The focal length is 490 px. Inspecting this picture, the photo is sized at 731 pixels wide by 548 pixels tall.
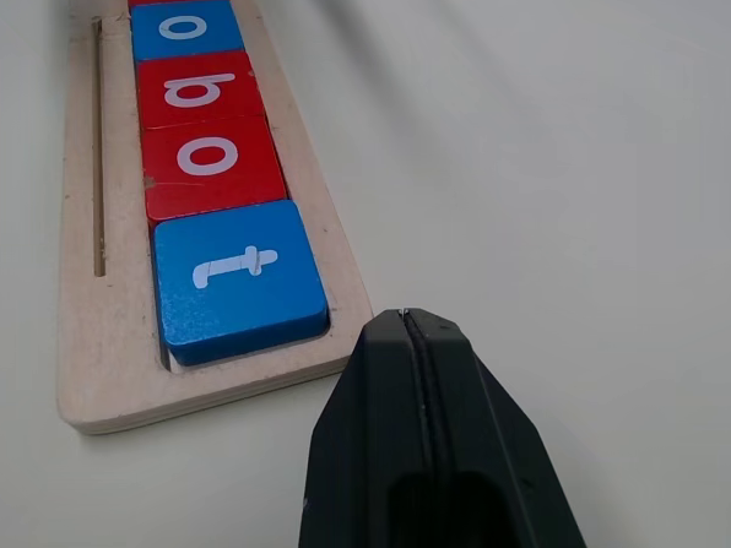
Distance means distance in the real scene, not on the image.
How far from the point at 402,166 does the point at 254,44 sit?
0.211ft

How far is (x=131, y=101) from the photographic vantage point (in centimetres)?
13.2

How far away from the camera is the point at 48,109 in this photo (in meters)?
0.14

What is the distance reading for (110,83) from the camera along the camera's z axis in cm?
13.7

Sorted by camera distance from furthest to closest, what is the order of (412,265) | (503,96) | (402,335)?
1. (503,96)
2. (412,265)
3. (402,335)

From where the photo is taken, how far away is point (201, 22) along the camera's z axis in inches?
6.00

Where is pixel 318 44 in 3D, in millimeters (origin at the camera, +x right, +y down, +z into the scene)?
(-16, -79, 166)

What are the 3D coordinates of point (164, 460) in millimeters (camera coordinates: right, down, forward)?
(-37, 34, 88)

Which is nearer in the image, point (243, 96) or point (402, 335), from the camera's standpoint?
point (402, 335)

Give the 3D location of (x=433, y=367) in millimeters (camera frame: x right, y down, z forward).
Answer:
(10, 14, 70)

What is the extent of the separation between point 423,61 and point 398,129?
0.128 ft

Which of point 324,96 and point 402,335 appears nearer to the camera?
point 402,335

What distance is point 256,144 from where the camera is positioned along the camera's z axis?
0.402 ft

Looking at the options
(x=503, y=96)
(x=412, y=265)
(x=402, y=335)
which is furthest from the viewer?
(x=503, y=96)

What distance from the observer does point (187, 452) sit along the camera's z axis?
8.9 centimetres

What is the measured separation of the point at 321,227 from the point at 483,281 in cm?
4.0

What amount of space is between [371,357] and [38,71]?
0.15 metres

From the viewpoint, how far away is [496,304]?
0.366ft

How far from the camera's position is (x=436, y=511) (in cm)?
6.0

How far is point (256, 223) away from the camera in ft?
0.35

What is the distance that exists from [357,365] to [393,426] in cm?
1.4

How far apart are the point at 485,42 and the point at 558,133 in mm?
51
